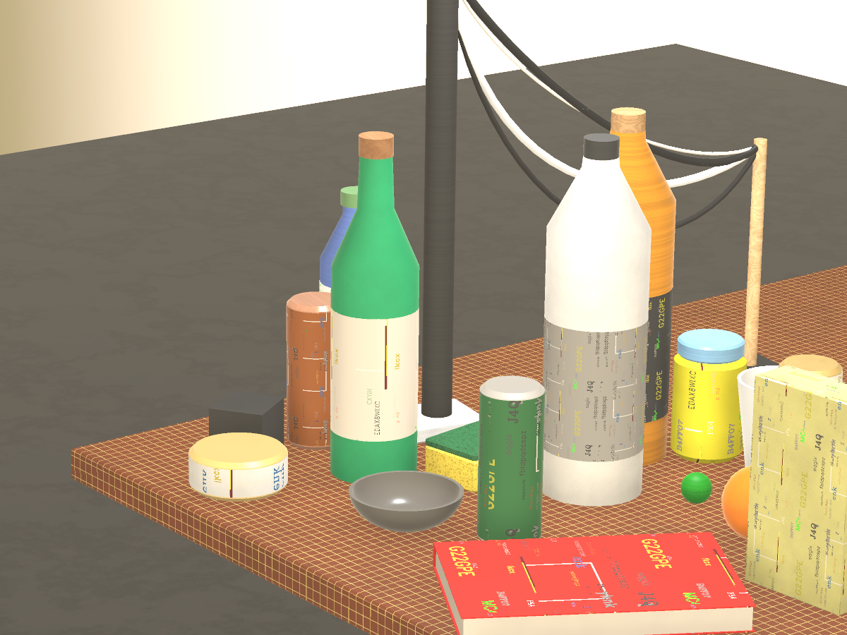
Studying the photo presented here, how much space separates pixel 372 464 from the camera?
2545 mm

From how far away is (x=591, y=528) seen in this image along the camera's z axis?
96.82 inches

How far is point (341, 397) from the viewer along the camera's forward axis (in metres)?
2.54

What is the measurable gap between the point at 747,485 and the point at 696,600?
0.591 ft

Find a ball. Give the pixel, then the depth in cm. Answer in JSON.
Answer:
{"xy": [696, 487], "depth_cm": 250.3}

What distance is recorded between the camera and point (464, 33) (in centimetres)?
259.0

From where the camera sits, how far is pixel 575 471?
2503 mm

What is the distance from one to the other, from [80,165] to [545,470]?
16.091 feet

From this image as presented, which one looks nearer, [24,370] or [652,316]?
[652,316]

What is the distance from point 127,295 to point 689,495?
12.659 ft

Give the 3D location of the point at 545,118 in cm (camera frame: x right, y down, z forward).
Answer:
(32.3, -53.0, 785.4)

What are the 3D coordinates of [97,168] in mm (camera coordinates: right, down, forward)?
(-802, -366, 7281)

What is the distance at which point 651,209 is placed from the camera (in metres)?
2.54

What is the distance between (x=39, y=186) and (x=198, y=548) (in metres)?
2.39

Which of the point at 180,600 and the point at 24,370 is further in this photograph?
the point at 24,370

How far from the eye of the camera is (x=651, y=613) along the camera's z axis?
7.356 feet

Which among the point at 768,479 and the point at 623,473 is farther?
the point at 623,473

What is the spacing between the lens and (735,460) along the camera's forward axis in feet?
8.60
